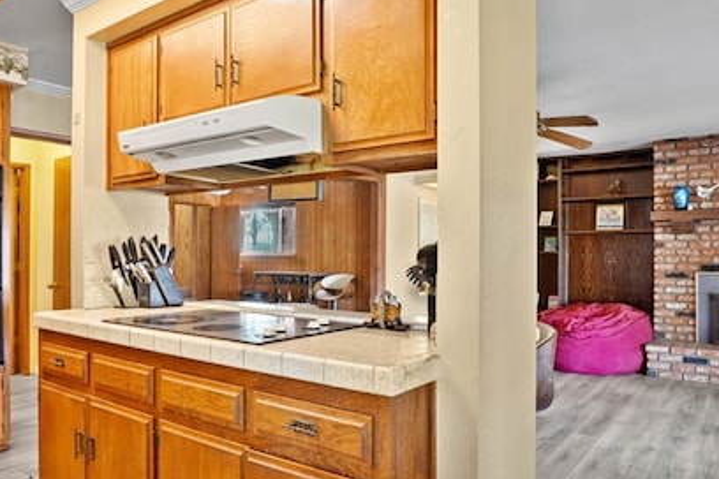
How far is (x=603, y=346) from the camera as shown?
5.37 meters

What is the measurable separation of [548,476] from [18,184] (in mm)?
5480

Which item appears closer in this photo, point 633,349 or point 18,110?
point 18,110

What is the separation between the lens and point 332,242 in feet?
8.79

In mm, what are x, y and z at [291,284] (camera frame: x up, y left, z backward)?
(-234, 339, -2851)

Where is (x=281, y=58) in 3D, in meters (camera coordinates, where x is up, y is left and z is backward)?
(0.66, 0.28, -2.03)

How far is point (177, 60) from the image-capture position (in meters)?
2.47

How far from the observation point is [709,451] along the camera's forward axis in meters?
3.21

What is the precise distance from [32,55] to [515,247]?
3.49m

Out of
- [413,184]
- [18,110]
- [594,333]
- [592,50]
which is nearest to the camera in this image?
[413,184]

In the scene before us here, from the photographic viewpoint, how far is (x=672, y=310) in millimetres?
5503

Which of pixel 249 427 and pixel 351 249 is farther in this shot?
pixel 351 249

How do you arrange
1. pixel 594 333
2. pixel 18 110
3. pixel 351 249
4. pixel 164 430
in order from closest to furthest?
pixel 164 430, pixel 351 249, pixel 18 110, pixel 594 333

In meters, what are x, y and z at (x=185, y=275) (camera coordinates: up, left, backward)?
(-0.22, 1.02, -3.34)

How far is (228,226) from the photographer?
313cm

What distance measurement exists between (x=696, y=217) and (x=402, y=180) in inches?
171

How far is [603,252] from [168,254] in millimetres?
5210

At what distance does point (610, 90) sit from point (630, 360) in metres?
2.90

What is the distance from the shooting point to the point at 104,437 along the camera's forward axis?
2166mm

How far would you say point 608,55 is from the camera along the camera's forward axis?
3300 millimetres

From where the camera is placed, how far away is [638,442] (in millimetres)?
3389

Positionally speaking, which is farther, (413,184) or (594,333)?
(594,333)

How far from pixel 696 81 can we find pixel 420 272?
3.18 meters
